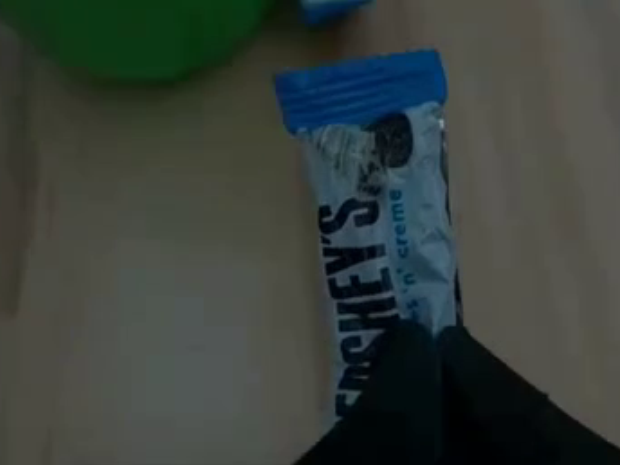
The distance from the camera to the point at <570, 53> is 25.4 centimetres.
When the point at <137, 406> and the blue-and-white candy bar at pixel <381, 271> are compared by distance to the camera, the closer is the blue-and-white candy bar at pixel <381, 271>.
Going straight from the point at <127, 152> to the blue-and-white candy bar at pixel <381, 271> covers 17.4 centimetres.
Looking at the point at <419, 121> and the point at <51, 435>, the camera sits closer to the point at <419, 121>.
